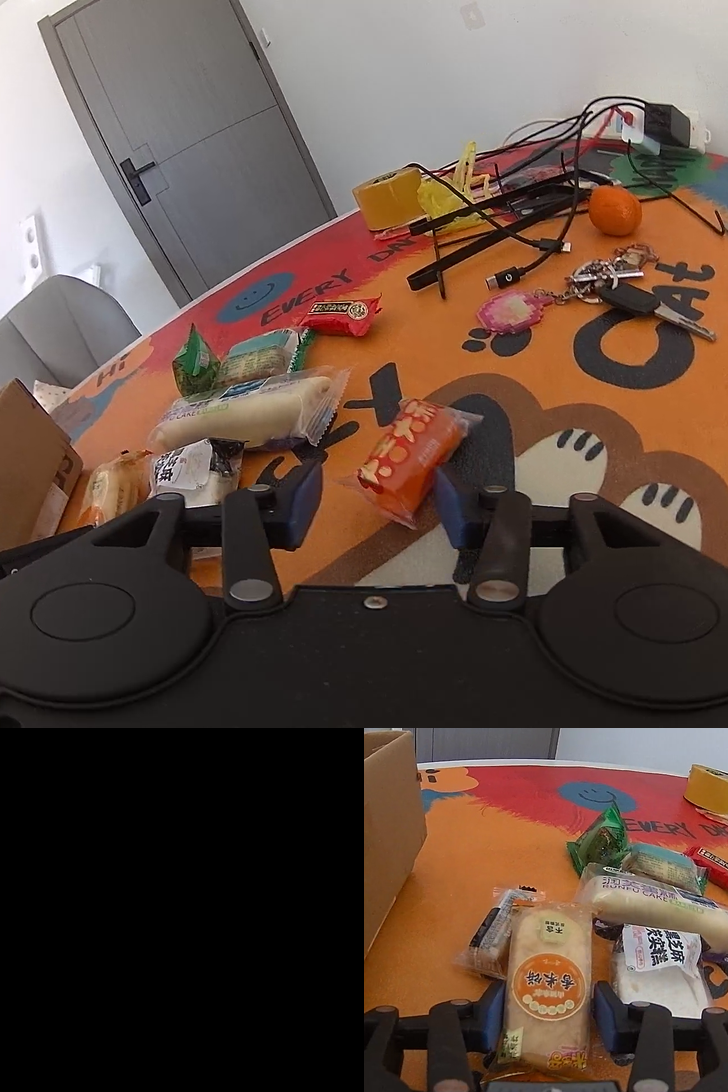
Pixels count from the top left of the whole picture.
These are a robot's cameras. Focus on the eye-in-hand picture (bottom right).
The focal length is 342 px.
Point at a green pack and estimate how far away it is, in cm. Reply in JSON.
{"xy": [601, 839], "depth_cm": 24.3}
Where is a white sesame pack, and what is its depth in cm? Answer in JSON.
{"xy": [660, 963], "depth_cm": 16.3}
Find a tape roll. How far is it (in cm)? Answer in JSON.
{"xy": [711, 789], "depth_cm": 41.0}
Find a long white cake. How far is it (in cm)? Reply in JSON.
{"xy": [670, 908], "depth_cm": 19.4}
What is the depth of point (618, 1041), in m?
0.097
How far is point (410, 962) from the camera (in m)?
0.175
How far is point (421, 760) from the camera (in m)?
1.639
